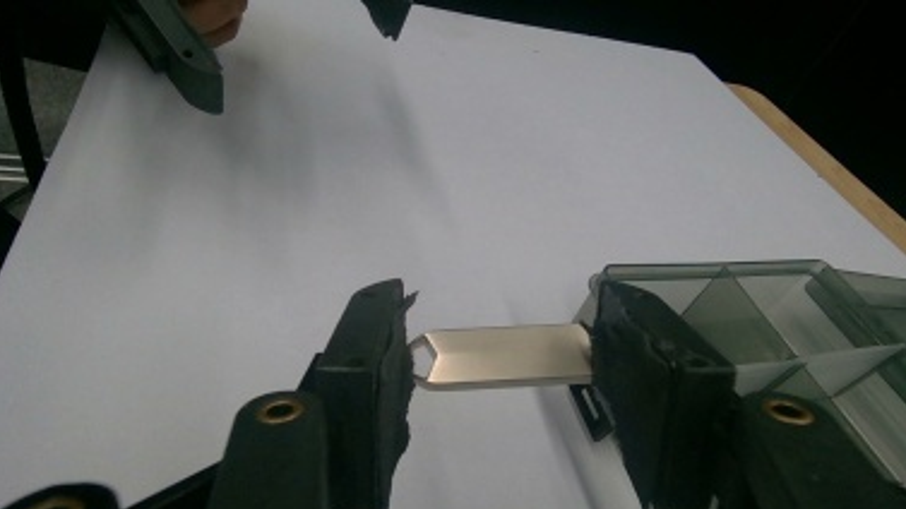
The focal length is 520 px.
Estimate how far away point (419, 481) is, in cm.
16.8
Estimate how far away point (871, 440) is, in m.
0.225
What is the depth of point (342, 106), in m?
0.302
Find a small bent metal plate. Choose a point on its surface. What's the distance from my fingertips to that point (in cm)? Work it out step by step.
Where the fingertips would meet: at (496, 318), depth: about 11.2 cm
Small bent metal plate: at (510, 356), depth: about 9.0 cm
Forward = object depth - fingertip depth = 9.0 - 11.2 = -2.2 cm
Right of the fingertips: about 0.1 cm
Down from the fingertips: about 0.5 cm
Straight-line distance = sqrt(forward^2 + right^2 + down^2) = sqrt((-2.2)^2 + 0.1^2 + 0.5^2) = 2.3 cm
